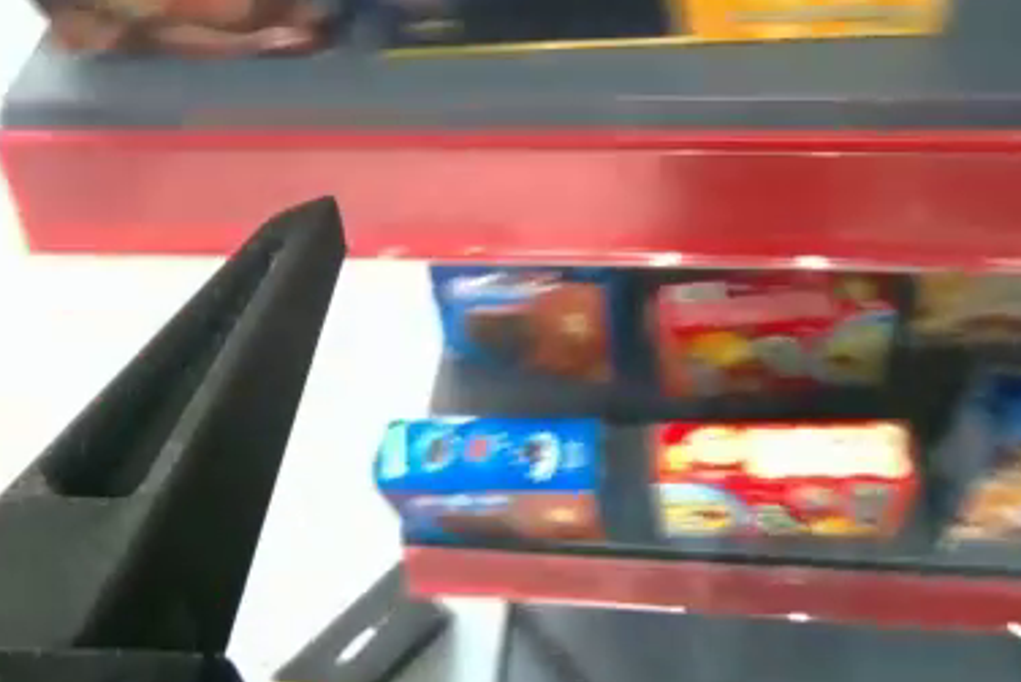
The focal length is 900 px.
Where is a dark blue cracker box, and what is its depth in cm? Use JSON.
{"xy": [481, 476], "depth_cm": 50.1}
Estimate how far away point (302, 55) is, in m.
0.242
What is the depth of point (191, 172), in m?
0.240
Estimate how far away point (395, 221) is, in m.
0.241
